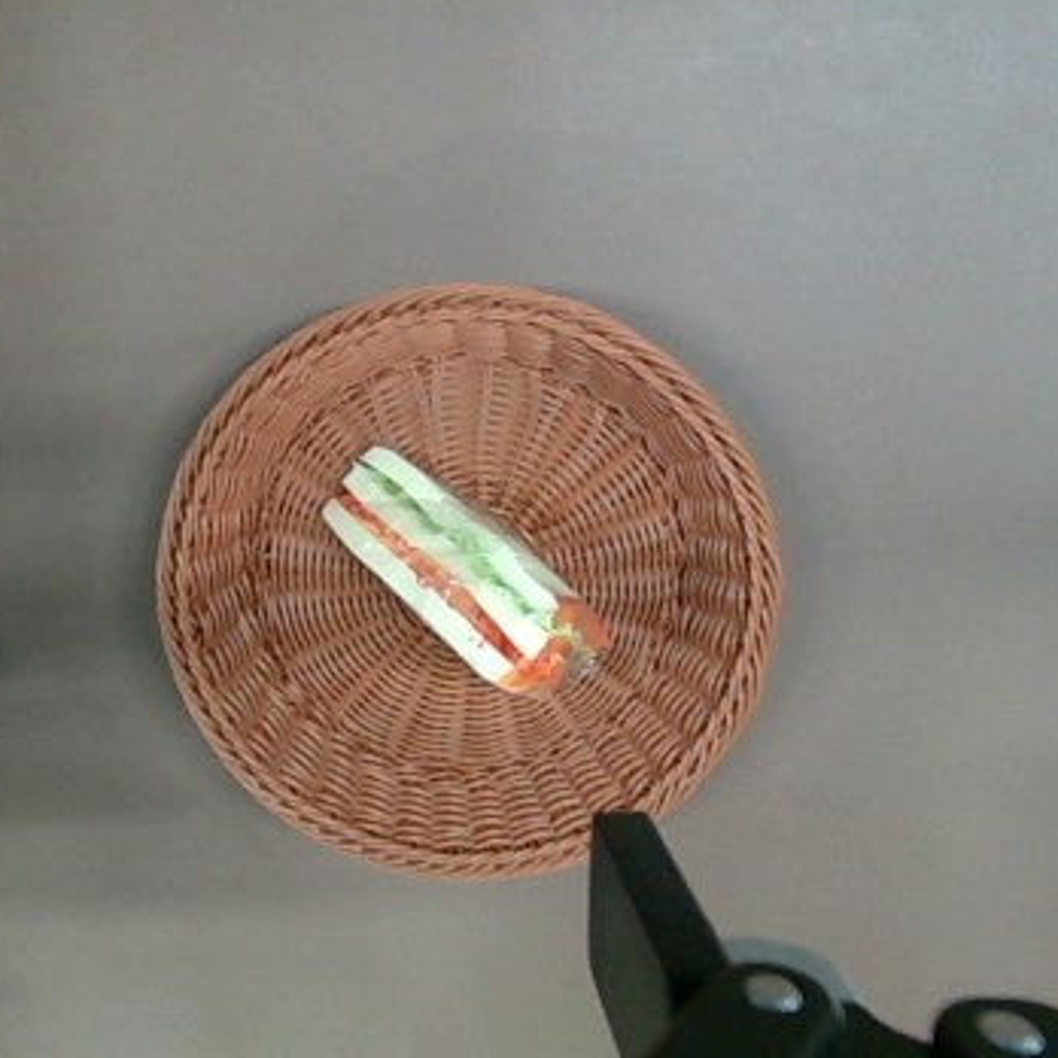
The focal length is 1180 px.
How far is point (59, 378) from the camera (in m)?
0.600
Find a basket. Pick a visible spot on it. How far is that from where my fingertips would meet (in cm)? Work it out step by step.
Where the fingertips would meet: pixel (312, 819), depth ≈ 16.3 cm
Basket: pixel (524, 396), depth ≈ 57.7 cm
Ahead = object depth - fingertip depth = 57.7 - 16.3 = 41.4 cm
Right of the fingertips ≈ 7.3 cm
Down from the fingertips ≈ -7.4 cm
Total distance = √(ahead² + right² + down²) = √(41.4² + 7.3² + (-7.4)²) = 42.7 cm
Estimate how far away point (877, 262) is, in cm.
56.9
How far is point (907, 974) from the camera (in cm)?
64.4
